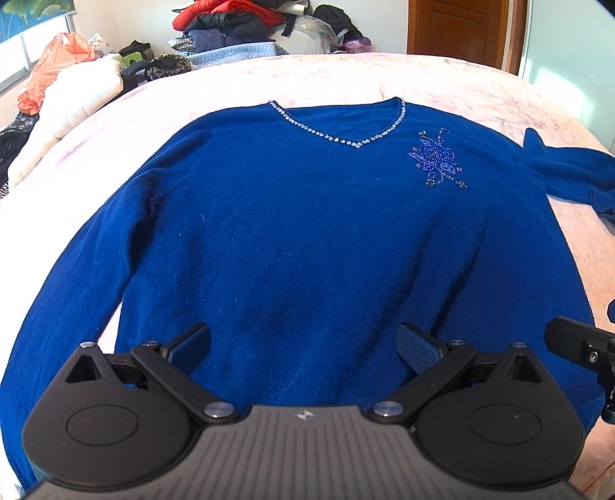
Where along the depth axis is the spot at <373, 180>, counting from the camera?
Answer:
25.4 centimetres.
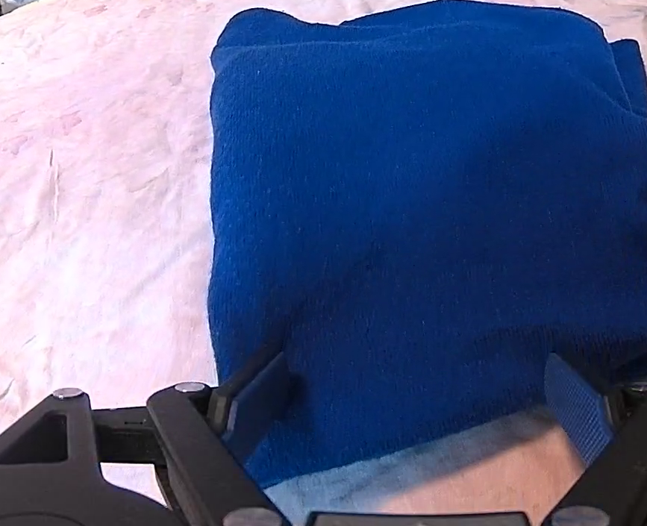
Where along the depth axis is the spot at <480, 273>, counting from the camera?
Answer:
17.4 centimetres.
